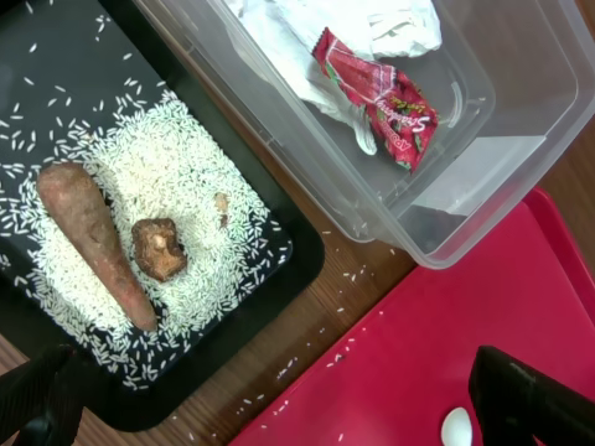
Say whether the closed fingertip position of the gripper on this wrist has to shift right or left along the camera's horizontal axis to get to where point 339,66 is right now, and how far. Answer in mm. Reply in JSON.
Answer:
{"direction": "right", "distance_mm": 34}

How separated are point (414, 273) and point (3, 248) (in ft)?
1.037

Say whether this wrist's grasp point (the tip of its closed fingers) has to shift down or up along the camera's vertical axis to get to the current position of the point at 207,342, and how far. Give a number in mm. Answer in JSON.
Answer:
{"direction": "down", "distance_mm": 56}

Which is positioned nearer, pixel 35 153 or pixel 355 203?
pixel 35 153

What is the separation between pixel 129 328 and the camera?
0.283 m

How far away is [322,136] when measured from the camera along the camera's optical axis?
21.0 centimetres

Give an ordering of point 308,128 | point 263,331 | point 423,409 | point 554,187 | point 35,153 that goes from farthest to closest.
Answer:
1. point 554,187
2. point 423,409
3. point 263,331
4. point 35,153
5. point 308,128

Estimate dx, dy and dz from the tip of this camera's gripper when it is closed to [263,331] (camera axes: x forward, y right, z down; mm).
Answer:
(226, -22, 53)

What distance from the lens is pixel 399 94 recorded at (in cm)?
31.1

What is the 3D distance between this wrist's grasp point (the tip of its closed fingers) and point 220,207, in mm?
212

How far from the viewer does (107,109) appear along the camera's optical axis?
0.869 ft

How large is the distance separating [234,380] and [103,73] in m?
0.246

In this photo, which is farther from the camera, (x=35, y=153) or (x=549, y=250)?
(x=549, y=250)

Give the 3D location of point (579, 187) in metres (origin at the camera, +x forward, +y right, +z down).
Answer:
(0.421, 0.287, -0.036)

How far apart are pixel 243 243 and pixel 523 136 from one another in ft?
0.709

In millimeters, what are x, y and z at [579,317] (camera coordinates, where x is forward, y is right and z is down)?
(435, 297, 100)

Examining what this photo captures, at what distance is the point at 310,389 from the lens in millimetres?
338

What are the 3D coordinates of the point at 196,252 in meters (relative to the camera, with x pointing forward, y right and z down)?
(0.293, -0.075, 0.021)

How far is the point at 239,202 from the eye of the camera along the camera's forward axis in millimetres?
301

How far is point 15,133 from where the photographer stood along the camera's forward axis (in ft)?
0.815

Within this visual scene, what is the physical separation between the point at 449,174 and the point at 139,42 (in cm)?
24.6

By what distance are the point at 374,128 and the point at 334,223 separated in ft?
0.267

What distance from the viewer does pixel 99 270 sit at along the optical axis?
0.835 feet

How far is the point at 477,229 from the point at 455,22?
0.615 ft

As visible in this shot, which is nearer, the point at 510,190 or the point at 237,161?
the point at 510,190

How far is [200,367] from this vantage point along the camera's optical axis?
0.934 ft

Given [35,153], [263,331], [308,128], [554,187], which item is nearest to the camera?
[308,128]
